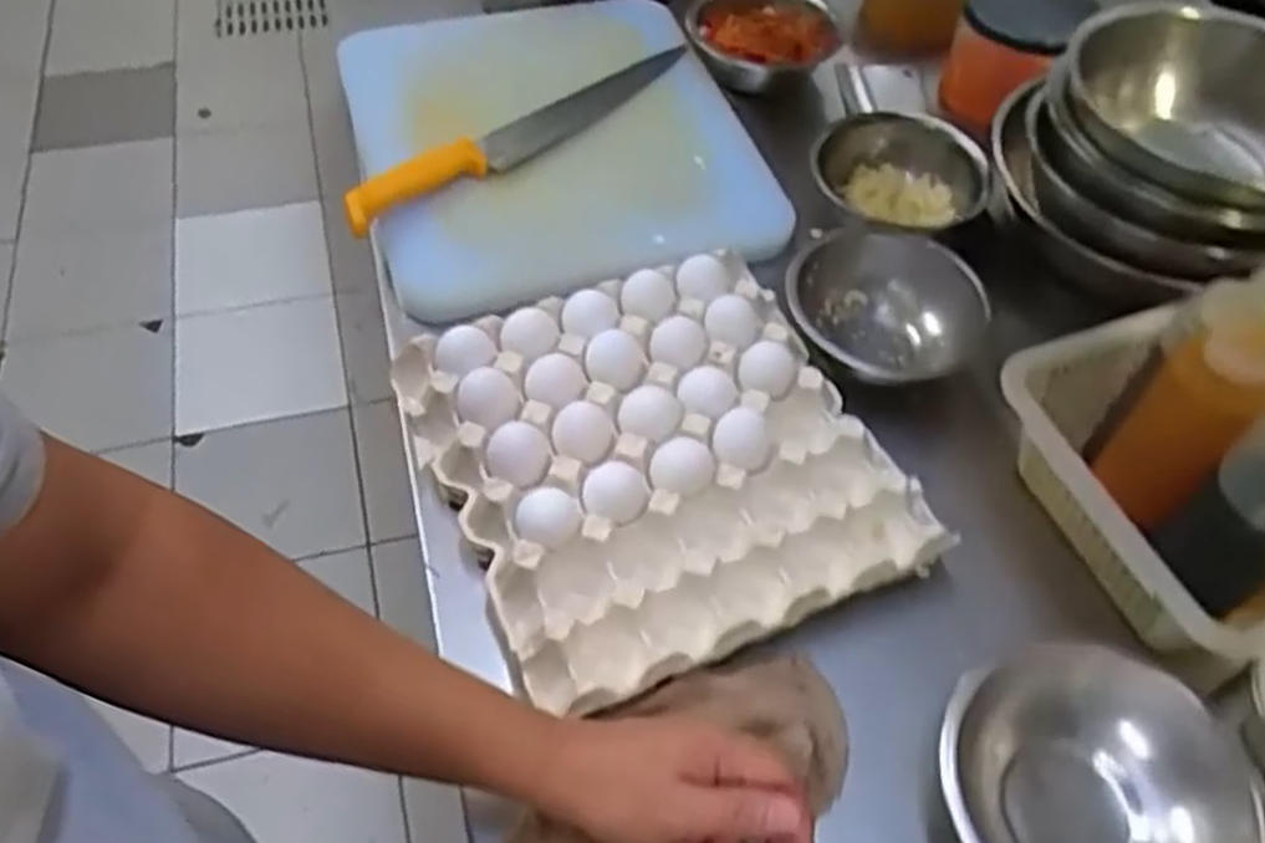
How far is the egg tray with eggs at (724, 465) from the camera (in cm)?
68.1
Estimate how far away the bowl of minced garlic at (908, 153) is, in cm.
89.2
